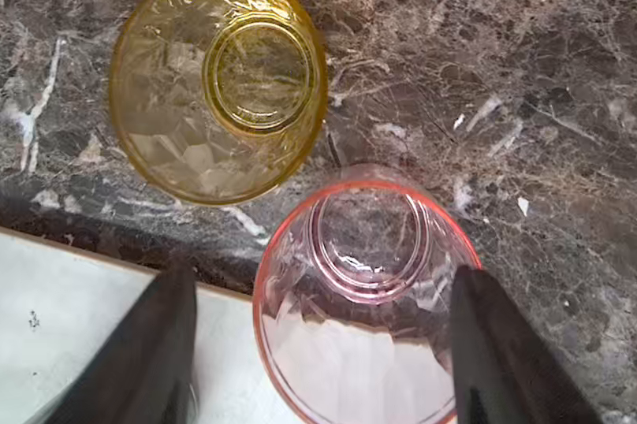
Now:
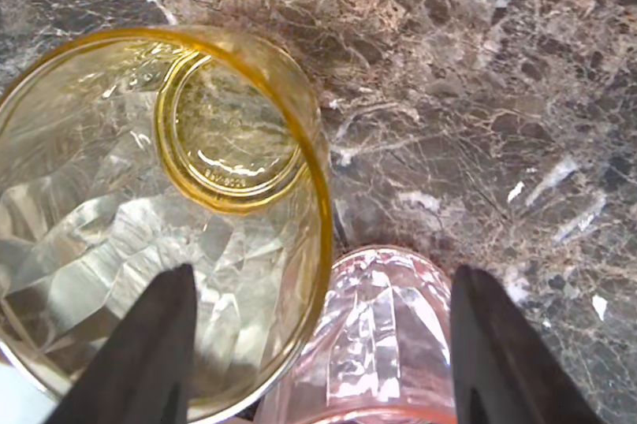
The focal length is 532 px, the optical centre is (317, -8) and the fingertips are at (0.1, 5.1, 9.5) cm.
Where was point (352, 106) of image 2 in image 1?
[342, 63]
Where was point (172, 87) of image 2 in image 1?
[214, 51]
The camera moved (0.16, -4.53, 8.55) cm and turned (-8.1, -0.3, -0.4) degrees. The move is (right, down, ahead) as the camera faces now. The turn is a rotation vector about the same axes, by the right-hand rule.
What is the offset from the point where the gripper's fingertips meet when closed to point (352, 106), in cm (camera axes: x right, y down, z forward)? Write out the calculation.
In image 1: (342, 63)
Lens distortion: small
With the camera's turn undone = (342, 63) rotated by (8.1, 0.3, 0.4) degrees = (344, -12)
Parallax in y = -12 − 106 = -118 px
Pixels from centre = -12 − (-8) = -4 px
Depth = (focal length × move down − pixels from centre × move ahead) / parallax = (532 × (-4.53) − (-4) × 8.55) / (-118) = (-2409.96 − (-34.2)) / (-118) = -2375.76 / (-118) = 20.1 cm
Right of the camera ≈ 1.3 cm
Down from the camera ≈ 4.0 cm
Offset = (right, down, depth) − fingertips = (1.3, 4.0, 20.1) − (0.1, 5.1, 9.5) = (1.2, -1.1, 10.6) cm
Between the fingers? no
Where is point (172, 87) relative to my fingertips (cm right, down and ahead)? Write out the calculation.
In image 1: (214, 51)
Lens distortion: small
With the camera's turn undone = (214, 51) rotated by (8.1, 0.3, 0.4) degrees = (217, -25)
Parallax in y = -25 − 87 = -112 px
Pixels from centre = -25 − (-8) = -17 px
Depth = (focal length × move down − pixels from centre × move ahead) / parallax = (532 × (-4.53) − (-17) × 8.55) / (-112) = (-2409.96 − (-145.35)) / (-112) = -2264.61 / (-112) = 20.2 cm
Right of the camera ≈ -5.5 cm
Down from the camera ≈ 3.4 cm
Offset = (right, down, depth) − fingertips = (-5.5, 3.4, 20.2) − (0.1, 5.1, 9.5) = (-5.6, -1.7, 10.7) cm
Between the fingers? no
